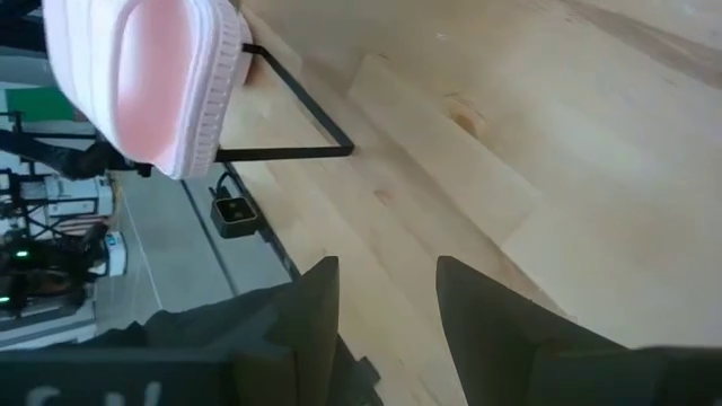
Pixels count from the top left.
Operator: Can you tell if the point at (362, 169) is closer to the camera than the point at (666, 301)?
[1] Yes
[2] No
Robot: 2
Operator: i need the depth for the point at (304, 368)
[1] 4 centimetres
[2] 9 centimetres
[3] 3 centimetres
[4] 6 centimetres
Robot: 4
Operator: Could you figure out which of the point at (119, 20) and the point at (588, 288) is farther away?
[1] the point at (588, 288)
[2] the point at (119, 20)
Robot: 1
Operator: camera to the point at (577, 70) distance pls
[1] 42 centimetres
[2] 5 centimetres
[3] 10 centimetres
[4] 20 centimetres
Robot: 4
Operator: Quick check: how far is the point at (119, 20) from the point at (588, 288)?
[1] 26 centimetres
[2] 14 centimetres
[3] 51 centimetres
[4] 99 centimetres
Robot: 1
Operator: distance camera the point at (166, 33)
[1] 23 centimetres
[2] 15 centimetres
Robot: 2
